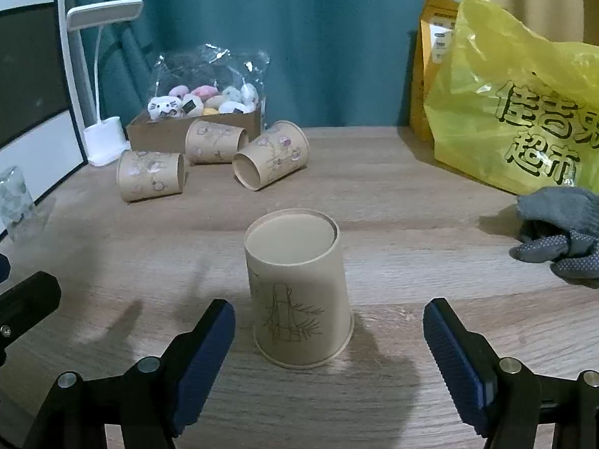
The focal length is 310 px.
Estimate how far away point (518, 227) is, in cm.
29.7
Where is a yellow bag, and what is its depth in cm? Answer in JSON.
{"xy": [523, 112], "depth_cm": 33.4}
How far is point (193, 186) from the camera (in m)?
0.400
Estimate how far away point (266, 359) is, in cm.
19.0
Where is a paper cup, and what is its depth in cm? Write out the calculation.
Position in the image: (303, 320)
Edges: (251, 295), (345, 281)
Size in the image = √((345 - 251)² + (295 - 281)²) = 95 px
True size ≈ 5.4 cm
Depth = focal length · true size / size in the image = 310 · 5.4 / 95 = 17.6 cm
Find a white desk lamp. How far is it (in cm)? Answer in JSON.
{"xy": [104, 137], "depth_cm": 50.6}
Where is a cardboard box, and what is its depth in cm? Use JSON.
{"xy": [166, 135], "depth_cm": 48.4}
